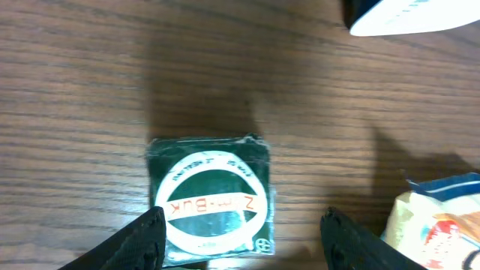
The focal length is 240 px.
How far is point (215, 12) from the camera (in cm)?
13.0
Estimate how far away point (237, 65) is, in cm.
13.7
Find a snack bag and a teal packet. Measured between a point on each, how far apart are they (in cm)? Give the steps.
Snack bag: pixel (432, 232), depth ~ 12.2 cm
Teal packet: pixel (211, 190), depth ~ 11.7 cm
Offset across the image ~ 11.4 cm
Depth offset = 12.2 - 11.7 = 0.5 cm
Straight-line distance = sqrt(offset across the image**2 + depth offset**2) = sqrt(11.4**2 + 0.5**2) = 11.4 cm
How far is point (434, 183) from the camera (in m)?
0.157
